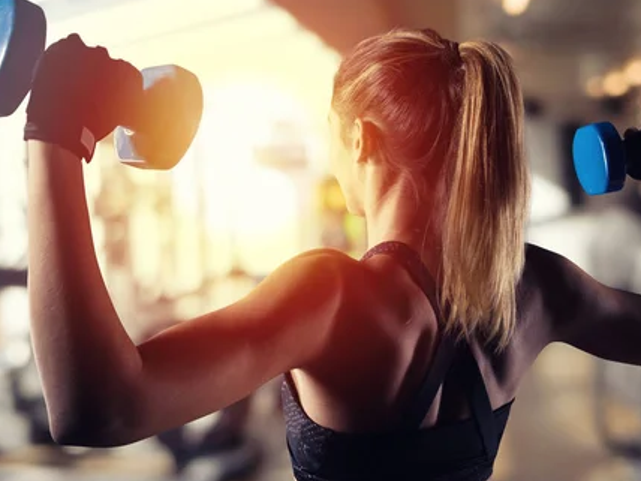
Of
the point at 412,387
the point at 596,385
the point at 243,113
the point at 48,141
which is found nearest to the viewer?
the point at 48,141

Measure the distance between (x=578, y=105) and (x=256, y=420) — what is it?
1953 mm

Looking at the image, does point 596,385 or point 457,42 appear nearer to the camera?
point 457,42

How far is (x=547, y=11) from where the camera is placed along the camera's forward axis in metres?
4.02

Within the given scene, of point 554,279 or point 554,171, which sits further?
point 554,171

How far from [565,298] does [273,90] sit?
10.2ft

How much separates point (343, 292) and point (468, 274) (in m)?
0.15

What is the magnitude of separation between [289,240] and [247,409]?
133cm

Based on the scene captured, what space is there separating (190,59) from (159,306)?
1.35 metres

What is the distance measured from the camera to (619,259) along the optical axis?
8.60 ft

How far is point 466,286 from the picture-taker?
76 cm

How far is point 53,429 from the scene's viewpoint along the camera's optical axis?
0.56m

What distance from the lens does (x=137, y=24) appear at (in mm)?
2523

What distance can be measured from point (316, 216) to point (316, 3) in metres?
1.31

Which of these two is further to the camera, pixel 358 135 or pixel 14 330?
pixel 14 330

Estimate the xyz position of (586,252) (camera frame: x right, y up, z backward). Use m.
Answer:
(1.00, -0.04, -2.69)

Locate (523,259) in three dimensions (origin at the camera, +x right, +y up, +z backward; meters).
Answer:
(0.23, -0.02, -0.81)

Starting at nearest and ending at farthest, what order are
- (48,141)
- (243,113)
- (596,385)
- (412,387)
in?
1. (48,141)
2. (412,387)
3. (596,385)
4. (243,113)

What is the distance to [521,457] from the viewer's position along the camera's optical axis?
113 inches

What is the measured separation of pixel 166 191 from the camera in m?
3.80

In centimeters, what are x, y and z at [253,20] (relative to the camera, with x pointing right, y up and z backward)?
(-37, 123, -398)

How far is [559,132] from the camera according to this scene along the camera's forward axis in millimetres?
2073

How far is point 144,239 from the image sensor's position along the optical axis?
380cm
